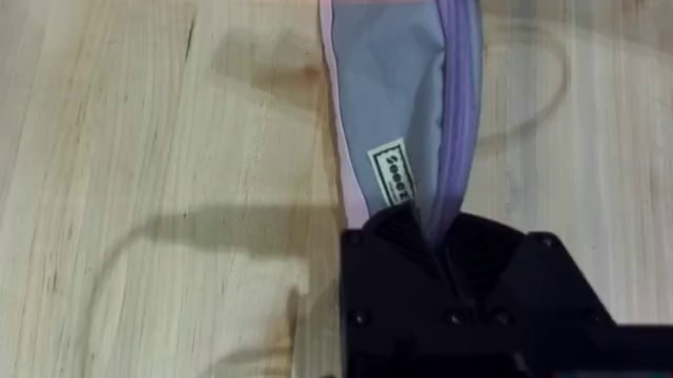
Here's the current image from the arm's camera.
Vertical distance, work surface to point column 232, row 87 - 0.0 centimeters.
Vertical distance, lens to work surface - 25.1 centimeters.
